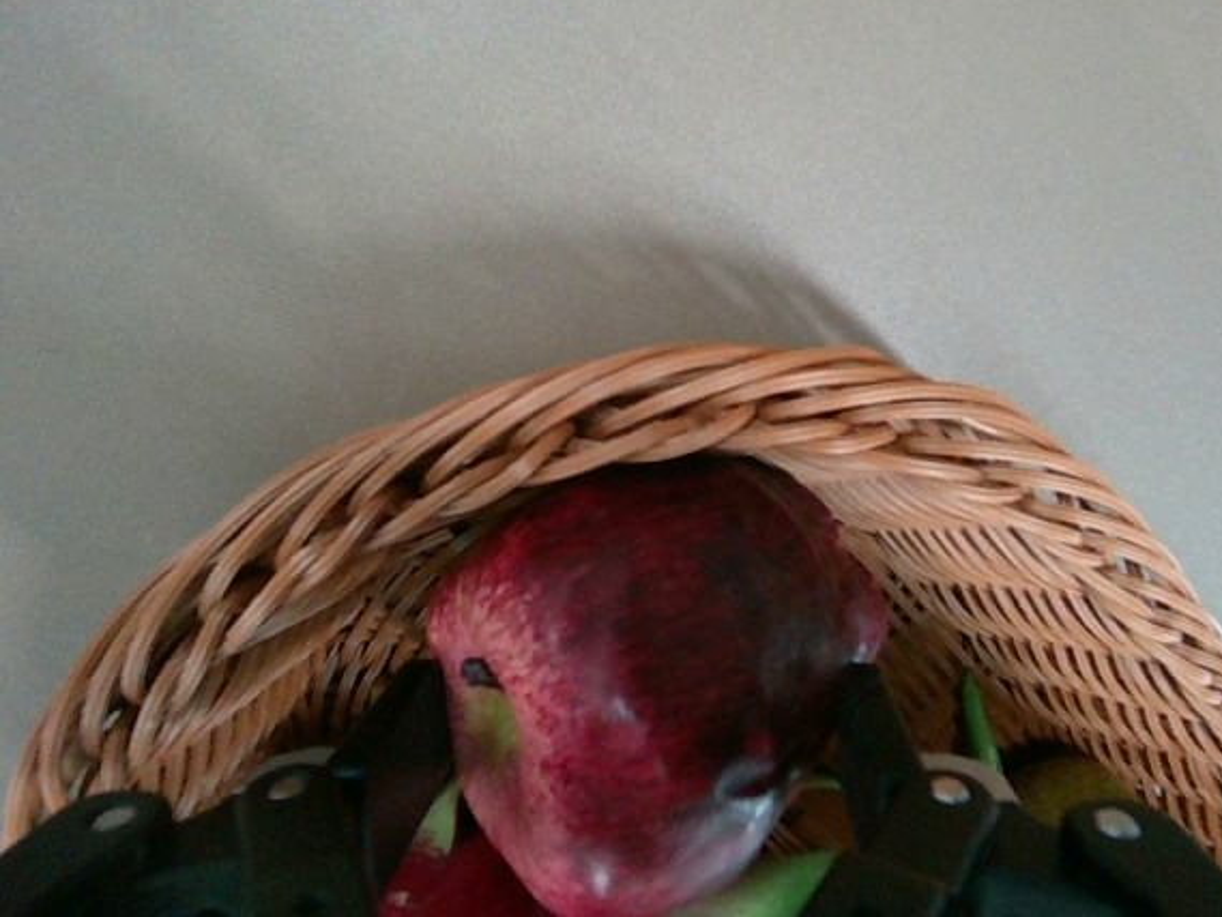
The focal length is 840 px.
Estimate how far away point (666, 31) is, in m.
0.171
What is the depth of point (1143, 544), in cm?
15.5
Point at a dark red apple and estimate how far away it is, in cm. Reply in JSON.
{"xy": [645, 703], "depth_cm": 12.0}
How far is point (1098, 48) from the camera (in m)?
0.191
